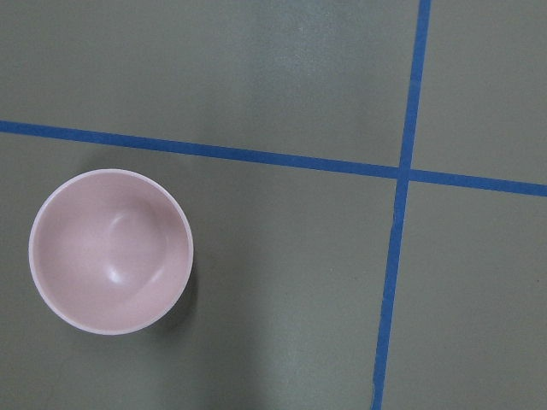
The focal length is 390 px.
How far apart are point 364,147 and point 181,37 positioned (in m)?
0.184

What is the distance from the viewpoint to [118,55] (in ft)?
1.123

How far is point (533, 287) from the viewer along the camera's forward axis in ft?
1.101

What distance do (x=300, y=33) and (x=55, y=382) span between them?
14.61 inches

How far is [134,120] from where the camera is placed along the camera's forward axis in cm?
34.3

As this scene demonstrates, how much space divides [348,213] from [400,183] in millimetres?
52

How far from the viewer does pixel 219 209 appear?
34.3 centimetres

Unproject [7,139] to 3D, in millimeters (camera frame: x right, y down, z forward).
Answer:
(-234, -56, 345)

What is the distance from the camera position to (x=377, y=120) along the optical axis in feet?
1.108

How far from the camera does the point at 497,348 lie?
0.336 meters

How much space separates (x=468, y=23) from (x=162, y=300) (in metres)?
0.343

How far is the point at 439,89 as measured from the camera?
0.336 meters

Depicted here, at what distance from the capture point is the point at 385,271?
1.109ft

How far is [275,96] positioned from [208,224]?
0.124m

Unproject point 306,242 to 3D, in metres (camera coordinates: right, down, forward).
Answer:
(0.028, 0.033, 0.340)

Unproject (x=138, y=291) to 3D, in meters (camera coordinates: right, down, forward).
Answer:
(-0.112, 0.073, 0.327)

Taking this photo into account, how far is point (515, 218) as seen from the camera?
0.336m

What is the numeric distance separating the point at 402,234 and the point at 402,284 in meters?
0.043
